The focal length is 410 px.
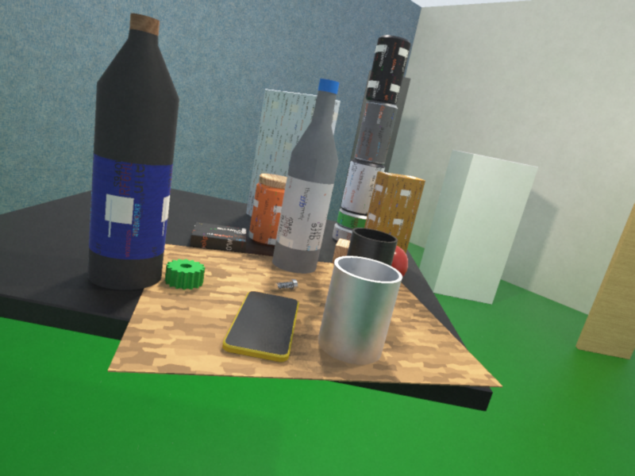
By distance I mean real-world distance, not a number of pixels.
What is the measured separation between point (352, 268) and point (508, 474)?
4.896 ft

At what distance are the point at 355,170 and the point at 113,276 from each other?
0.523 meters

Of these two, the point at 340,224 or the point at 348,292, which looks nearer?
the point at 348,292

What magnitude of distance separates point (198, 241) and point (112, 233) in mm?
220

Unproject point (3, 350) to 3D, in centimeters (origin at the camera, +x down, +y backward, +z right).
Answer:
(44.7, -163.8, -124.8)

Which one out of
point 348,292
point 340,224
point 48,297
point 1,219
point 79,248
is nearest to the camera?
point 348,292

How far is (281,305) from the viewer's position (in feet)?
1.728

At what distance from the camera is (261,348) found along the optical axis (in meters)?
0.421

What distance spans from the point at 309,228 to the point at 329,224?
0.395 m

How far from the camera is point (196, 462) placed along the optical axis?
1312 mm

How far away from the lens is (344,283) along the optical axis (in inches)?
16.89

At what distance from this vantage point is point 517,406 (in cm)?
196.4

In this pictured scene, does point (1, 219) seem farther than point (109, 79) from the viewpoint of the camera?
Yes

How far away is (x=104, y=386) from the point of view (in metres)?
1.553

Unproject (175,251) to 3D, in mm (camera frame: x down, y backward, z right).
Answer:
(21, -658, -226)

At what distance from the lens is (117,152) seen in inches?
17.86

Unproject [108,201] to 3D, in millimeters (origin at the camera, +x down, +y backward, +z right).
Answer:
(-41, -469, -238)

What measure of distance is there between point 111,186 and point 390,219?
488mm

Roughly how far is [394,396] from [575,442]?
79.6 centimetres

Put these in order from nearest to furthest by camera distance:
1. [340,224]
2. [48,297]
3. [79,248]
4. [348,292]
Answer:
[348,292], [48,297], [79,248], [340,224]

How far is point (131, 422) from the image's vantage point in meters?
1.415

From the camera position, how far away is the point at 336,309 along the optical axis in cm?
43.8

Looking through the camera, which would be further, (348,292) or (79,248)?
(79,248)
